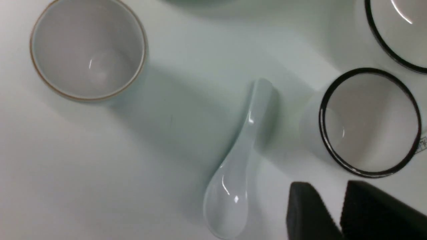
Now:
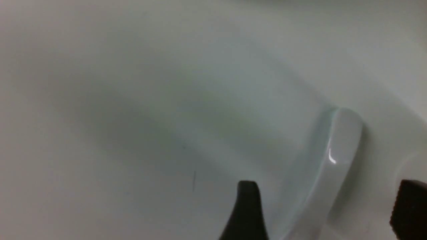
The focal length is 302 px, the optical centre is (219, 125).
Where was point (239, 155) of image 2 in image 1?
[197, 105]
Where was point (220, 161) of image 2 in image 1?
[185, 108]
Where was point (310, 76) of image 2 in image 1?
[239, 59]
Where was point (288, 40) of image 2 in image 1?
[226, 38]
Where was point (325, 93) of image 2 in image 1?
[249, 69]
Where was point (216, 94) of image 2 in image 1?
[182, 68]
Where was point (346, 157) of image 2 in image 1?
[265, 108]
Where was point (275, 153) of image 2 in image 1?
[220, 105]
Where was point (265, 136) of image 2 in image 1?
[213, 94]
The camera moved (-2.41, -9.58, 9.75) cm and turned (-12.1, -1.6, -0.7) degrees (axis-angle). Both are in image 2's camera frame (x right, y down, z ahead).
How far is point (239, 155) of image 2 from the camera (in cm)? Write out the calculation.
In image 1: (197, 105)
Lens distortion: small
With the camera's turn undone = (197, 105) rotated by (12.1, 1.6, 0.7) degrees = (205, 39)
Disparity in y = 39 - 155 = -116 px
Pixels from centre = 39 - 125 = -86 px
Depth = (focal length * move down - pixels from centre * move ahead) / disparity = (302 * (-9.58) - (-86) * 9.75) / (-116) = (-2893.16 - (-838.5)) / (-116) = -2054.66 / (-116) = 17.7 cm
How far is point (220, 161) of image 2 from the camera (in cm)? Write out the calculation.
In image 1: (185, 108)
Lens distortion: small
With the camera's turn undone = (185, 108) rotated by (12.1, 1.6, 0.7) degrees = (193, 42)
Disparity in y = 42 - 161 = -119 px
Pixels from centre = 42 - 125 = -83 px
Depth = (focal length * move down - pixels from centre * move ahead) / disparity = (302 * (-9.58) - (-83) * 9.75) / (-119) = (-2893.16 - (-809.25)) / (-119) = -2083.91 / (-119) = 17.5 cm
